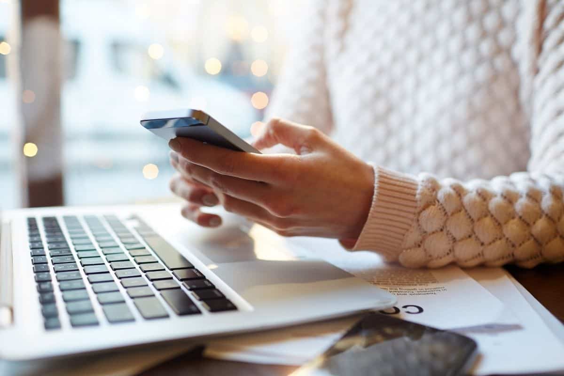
Q: distance between the keyboard key at (167,253) and the smartphone at (193,129)? Approx. 11.3 centimeters.
From where this photo was taken, how far away is the laptop keyboard at (113,269)? Approx. 48.7 centimeters.
Distance of the knit sleeve cuff at (388,214) from the lens? Approx. 54.7 centimeters.
